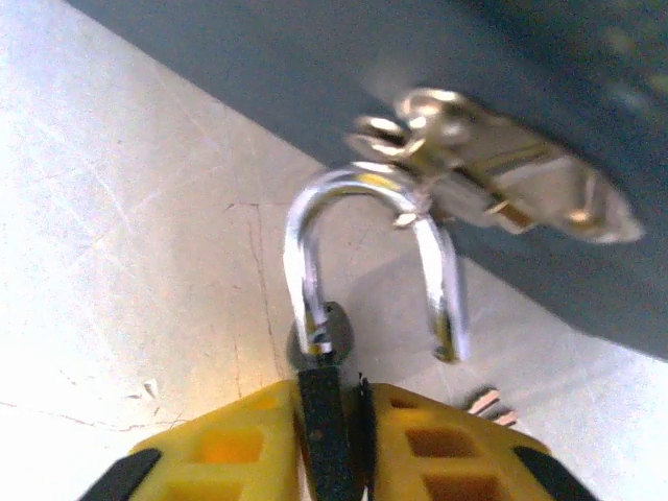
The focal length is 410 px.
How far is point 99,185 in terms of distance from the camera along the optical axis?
87 millimetres

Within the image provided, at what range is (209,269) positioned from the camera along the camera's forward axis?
0.304 feet

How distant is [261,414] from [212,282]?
3.3 cm

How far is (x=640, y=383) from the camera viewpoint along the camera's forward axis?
0.12m

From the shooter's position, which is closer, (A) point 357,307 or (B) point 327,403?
(B) point 327,403

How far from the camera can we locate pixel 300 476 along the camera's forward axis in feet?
0.25

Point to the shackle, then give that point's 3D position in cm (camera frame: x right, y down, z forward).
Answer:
(365, 184), at (0.5, -1.0, 5.8)

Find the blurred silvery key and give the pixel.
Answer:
(502, 193)

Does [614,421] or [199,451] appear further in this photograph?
[614,421]

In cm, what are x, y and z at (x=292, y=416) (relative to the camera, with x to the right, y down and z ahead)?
(-0.7, 3.0, 7.4)

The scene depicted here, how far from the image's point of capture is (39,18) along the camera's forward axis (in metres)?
0.08

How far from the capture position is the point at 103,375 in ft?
0.30

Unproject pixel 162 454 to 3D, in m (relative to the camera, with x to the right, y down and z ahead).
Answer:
(-0.026, 0.031, 0.063)

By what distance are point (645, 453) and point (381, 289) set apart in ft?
0.31

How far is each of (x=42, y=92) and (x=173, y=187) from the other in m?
0.03

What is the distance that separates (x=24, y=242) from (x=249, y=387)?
0.190 feet

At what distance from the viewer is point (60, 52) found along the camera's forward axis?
0.08 meters

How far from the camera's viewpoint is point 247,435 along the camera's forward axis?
7.1cm

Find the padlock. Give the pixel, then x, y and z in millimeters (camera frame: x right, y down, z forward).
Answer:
(324,340), at (-1, 15, 68)
